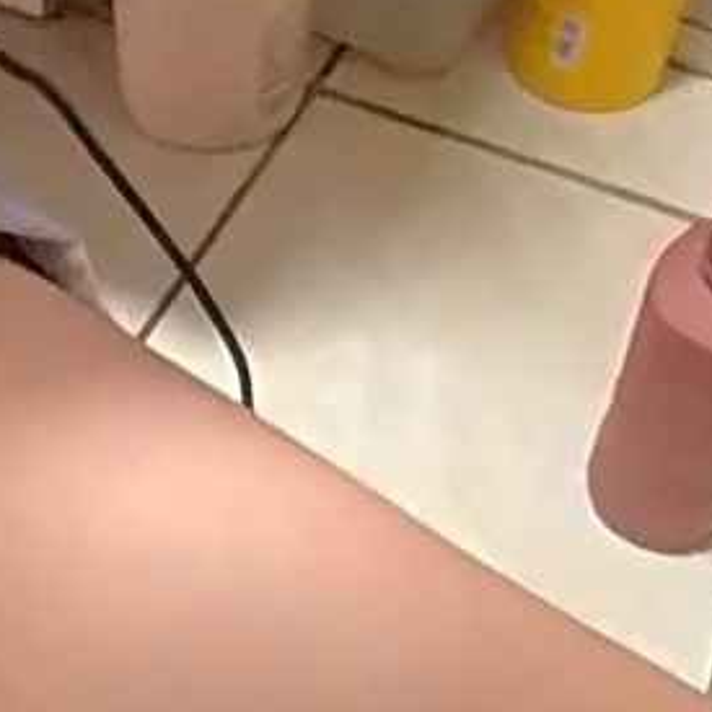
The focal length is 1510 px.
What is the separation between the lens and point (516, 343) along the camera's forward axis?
77.9 cm

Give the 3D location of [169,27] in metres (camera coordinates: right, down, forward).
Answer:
(-0.104, -0.184, 0.826)

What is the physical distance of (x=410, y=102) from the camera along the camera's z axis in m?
0.89

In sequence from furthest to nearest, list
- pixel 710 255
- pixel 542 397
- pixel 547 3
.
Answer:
pixel 547 3 → pixel 542 397 → pixel 710 255

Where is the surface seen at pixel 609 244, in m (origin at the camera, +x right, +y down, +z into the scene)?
(0.132, -0.059, 0.788)

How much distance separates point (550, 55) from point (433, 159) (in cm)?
9.0

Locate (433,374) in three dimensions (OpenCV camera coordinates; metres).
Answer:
(0.039, 0.008, 0.774)

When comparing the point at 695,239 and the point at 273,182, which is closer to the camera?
the point at 695,239

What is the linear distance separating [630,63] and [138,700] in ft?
2.08

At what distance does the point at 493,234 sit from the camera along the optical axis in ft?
2.73

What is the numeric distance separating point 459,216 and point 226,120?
0.14 metres

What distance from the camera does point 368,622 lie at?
0.26m

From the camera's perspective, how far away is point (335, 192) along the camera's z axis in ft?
2.94

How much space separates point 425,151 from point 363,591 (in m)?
0.64

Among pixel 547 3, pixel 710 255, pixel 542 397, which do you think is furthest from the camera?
pixel 547 3

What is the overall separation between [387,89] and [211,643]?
25.97 inches

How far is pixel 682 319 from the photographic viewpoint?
60.2 centimetres

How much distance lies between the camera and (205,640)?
263 millimetres

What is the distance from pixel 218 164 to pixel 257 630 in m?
0.61

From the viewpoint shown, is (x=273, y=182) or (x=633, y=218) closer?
(x=633, y=218)

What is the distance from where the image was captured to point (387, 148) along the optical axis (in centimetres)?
88.8

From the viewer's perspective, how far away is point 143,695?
0.857 feet

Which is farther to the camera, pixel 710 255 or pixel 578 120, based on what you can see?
pixel 578 120
